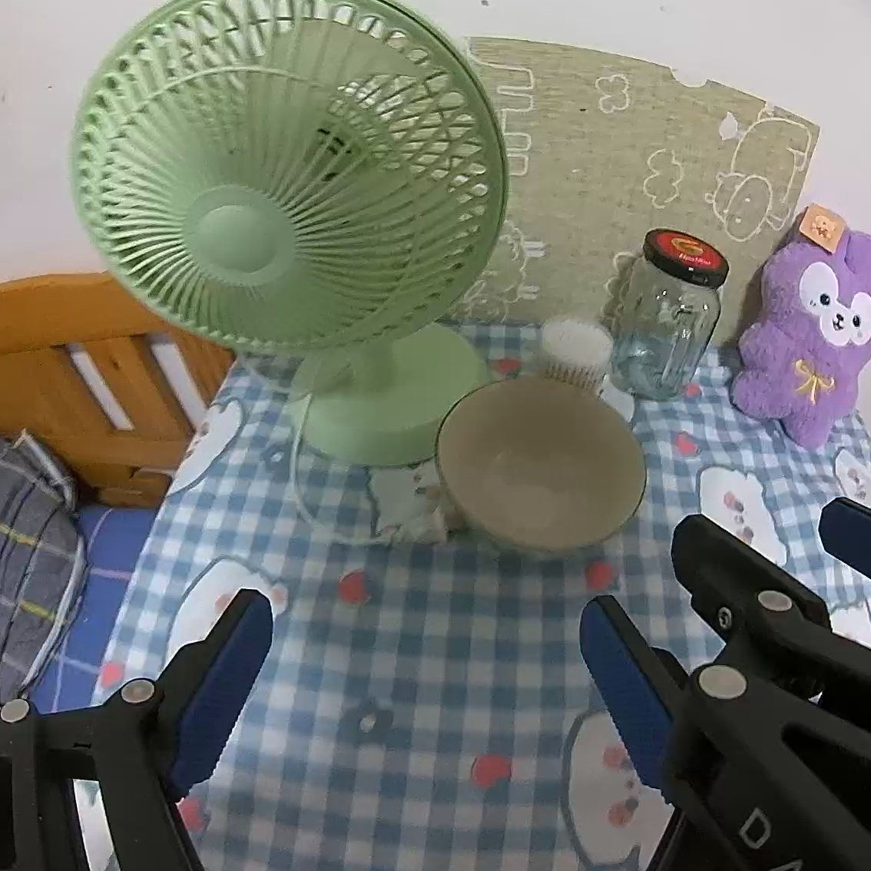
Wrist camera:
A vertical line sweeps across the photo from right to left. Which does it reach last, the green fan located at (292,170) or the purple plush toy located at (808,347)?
The green fan.
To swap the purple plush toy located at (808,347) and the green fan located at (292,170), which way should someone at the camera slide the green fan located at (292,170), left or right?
Right.
